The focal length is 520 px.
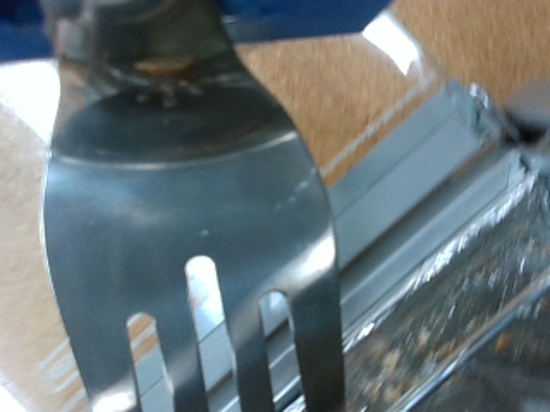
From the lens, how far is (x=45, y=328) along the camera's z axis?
0.794 ft

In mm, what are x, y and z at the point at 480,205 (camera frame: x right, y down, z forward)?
(60, 0, 160)

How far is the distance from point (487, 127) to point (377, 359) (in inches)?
3.38

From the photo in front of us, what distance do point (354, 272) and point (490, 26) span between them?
0.136 m

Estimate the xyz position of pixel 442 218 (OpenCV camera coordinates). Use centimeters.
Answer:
(4.9, 0.5, 16.2)

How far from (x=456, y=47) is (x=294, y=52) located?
7.1cm

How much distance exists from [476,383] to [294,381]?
0.071 m

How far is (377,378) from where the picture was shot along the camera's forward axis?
18.5 cm

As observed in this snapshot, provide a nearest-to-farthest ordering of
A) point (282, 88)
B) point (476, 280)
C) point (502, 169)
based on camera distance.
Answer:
point (502, 169), point (476, 280), point (282, 88)

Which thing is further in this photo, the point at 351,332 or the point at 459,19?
the point at 459,19

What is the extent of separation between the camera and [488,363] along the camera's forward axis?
19.0cm

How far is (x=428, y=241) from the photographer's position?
0.529 feet

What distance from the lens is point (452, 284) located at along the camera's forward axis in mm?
176

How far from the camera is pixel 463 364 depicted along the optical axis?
0.386 ft

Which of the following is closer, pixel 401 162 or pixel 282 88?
pixel 401 162

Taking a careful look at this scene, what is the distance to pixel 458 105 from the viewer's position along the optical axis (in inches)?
6.69

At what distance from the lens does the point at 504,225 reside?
0.163 meters

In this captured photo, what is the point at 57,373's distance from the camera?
0.247 m

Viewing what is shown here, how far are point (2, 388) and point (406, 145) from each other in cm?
21.4

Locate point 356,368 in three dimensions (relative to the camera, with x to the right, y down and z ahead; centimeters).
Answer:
(2.5, 5.7, 18.3)

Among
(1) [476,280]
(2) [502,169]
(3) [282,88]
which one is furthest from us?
(3) [282,88]

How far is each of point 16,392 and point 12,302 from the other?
44 mm

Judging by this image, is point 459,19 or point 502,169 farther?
point 459,19
